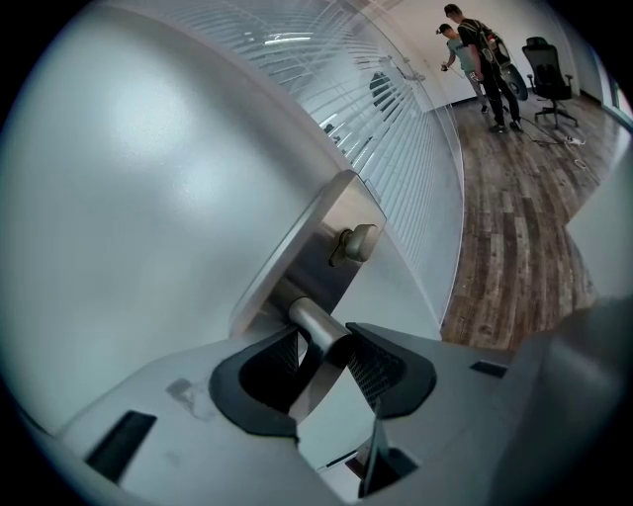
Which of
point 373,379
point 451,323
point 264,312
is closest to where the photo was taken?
point 373,379

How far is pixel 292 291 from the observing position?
10.2 cm

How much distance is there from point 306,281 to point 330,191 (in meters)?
0.07

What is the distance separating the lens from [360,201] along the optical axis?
0.386 feet

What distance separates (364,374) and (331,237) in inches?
3.66

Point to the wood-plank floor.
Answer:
[514,227]

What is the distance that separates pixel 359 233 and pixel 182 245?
158 millimetres

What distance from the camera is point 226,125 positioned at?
0.384 ft

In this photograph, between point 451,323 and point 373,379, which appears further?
point 451,323

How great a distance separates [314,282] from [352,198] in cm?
7.2

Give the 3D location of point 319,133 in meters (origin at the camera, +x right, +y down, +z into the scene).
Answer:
(0.001, -0.152, 0.163)

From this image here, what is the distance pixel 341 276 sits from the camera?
117 millimetres

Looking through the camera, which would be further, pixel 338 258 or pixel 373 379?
pixel 338 258

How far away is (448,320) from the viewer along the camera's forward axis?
0.65 metres

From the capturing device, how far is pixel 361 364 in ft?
0.24

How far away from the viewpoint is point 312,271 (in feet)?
0.35

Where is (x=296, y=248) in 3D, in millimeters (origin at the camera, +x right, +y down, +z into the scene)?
(-16, -2, 102)

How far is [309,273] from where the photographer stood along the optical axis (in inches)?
4.15
